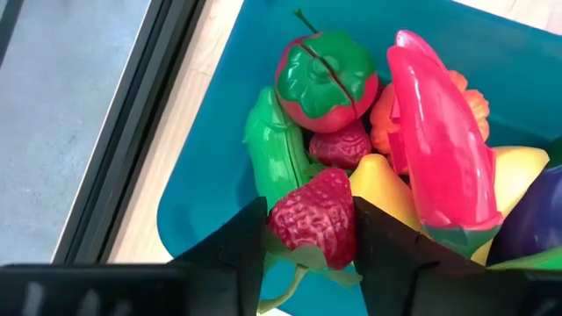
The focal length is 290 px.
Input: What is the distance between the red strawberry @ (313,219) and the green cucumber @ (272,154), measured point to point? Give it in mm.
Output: Approx. 55 mm.
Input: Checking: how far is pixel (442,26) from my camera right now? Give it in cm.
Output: Approx. 15.6 cm.
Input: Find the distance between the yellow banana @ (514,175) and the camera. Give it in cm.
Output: Approx. 12.4 cm.
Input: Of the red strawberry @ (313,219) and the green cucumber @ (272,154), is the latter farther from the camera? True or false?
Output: True.
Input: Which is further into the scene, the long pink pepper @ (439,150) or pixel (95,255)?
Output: Pixel (95,255).
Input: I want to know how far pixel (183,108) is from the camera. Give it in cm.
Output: Approx. 17.4 cm.
